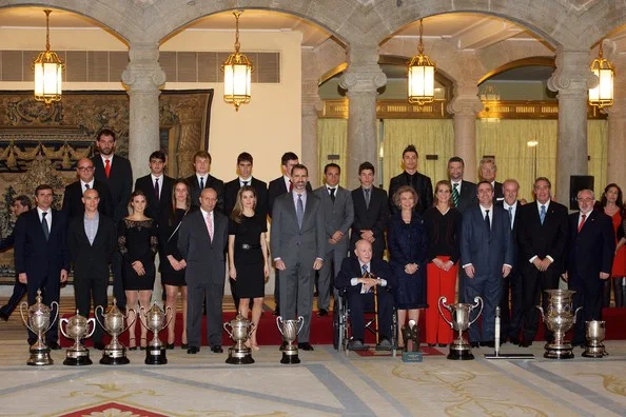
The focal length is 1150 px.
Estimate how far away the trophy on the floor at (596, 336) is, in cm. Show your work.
Opposite edges: (594, 320), (594, 358)
Real size ~ 35.5 cm
Size in pixels = 358 - 320 = 38 px
Depth = focal length * real size / size in pixels = 1150 * 35.5 / 38 = 1074.3 cm
